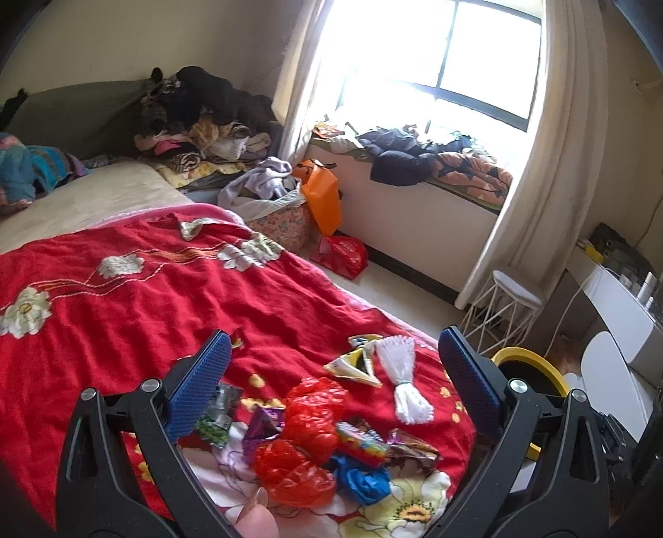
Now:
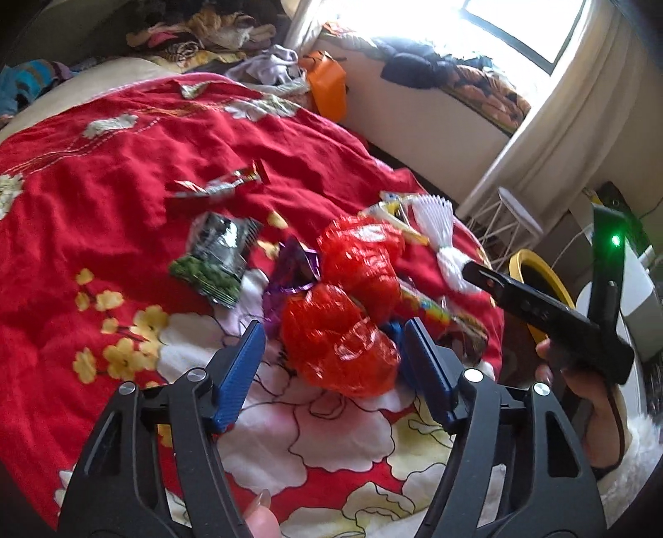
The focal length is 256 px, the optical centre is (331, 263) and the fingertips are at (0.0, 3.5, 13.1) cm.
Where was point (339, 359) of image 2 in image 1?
[284, 486]
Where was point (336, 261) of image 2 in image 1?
[290, 422]
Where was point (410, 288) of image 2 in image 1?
[355, 431]
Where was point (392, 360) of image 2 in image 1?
[324, 487]
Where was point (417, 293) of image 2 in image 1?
[361, 434]
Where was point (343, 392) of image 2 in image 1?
[291, 504]
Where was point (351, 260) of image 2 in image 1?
[297, 424]
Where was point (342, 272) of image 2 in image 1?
[293, 431]
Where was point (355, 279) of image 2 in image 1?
[301, 436]
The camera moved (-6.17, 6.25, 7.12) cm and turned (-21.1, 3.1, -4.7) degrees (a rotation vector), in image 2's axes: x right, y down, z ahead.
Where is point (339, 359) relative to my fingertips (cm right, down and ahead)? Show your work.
Same point in image 1: (284, 486)
Lens distortion: too large to triangulate
Estimated depth ≈ 12.2 cm
Right of the camera ≈ 0.4 cm
Down from the camera ≈ 4.8 cm
Offset = (right, down, depth) − fingertips = (0.4, 4.8, 12.2) − (0.0, 3.5, 13.1) = (0.4, 1.3, -0.9) cm
Would the fingertips close on that exact spot? maybe
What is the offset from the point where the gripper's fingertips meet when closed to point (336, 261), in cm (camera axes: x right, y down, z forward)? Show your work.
Same point in image 1: (290, 422)
Lens distortion: too large to triangulate
Estimated depth ≈ 16.0 cm
Right of the camera = (x − centre x) × depth ÷ focal length = (336 − 331) × 16.0 ÷ 256 = 0.3 cm
Down from the camera = (y − centre y) × depth ÷ focal length = (261 − 263) × 16.0 ÷ 256 = -0.1 cm
Offset = (right, down, depth) − fingertips = (0.3, -0.1, 16.0) − (0.0, 3.5, 13.1) = (0.3, -3.6, 2.9) cm
Would the fingertips close on that exact spot? no
